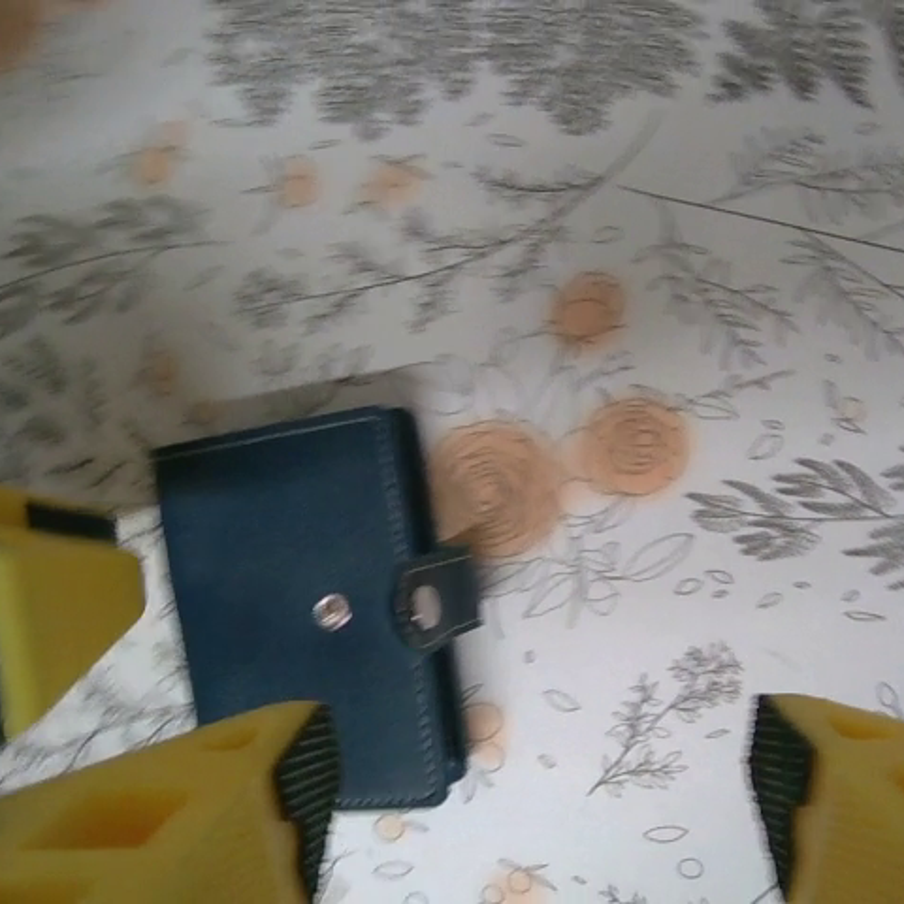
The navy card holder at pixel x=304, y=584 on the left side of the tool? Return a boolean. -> true
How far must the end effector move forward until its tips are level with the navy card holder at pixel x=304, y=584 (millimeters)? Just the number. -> 94
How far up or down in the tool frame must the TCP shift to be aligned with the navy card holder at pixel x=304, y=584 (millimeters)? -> down 44
